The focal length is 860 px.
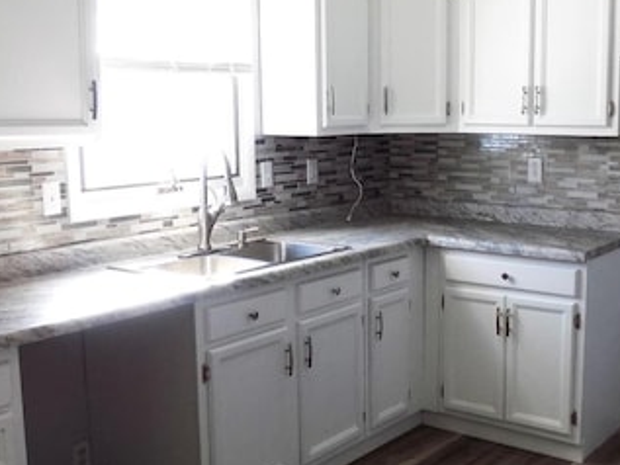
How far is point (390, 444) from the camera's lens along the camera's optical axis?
3668 mm

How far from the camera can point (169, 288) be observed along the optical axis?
2.69m

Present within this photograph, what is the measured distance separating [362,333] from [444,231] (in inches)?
25.8

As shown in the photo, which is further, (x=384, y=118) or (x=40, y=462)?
(x=384, y=118)

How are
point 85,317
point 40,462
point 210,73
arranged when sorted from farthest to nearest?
point 210,73, point 40,462, point 85,317

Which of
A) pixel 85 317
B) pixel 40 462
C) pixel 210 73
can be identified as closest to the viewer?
pixel 85 317

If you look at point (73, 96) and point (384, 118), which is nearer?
point (73, 96)

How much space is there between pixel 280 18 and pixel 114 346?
1559 mm

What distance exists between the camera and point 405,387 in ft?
12.1

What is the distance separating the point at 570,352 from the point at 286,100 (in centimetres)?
157

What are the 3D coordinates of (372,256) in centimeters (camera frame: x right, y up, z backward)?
(25, -10, -341)

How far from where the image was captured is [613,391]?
11.9 feet

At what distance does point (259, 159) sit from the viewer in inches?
148

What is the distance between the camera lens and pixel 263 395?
9.79 feet

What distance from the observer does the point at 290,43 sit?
3660mm

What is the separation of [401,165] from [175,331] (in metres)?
1.99

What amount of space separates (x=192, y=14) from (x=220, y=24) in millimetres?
165

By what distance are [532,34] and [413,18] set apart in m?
0.54

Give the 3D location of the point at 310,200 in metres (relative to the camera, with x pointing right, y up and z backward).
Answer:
(0.00, 0.15, -4.03)

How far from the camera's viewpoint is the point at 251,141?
3717 mm

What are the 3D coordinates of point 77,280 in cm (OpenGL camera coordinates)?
(-75, -16, -284)

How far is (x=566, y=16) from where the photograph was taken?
11.5 ft

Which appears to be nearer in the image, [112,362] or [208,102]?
[112,362]
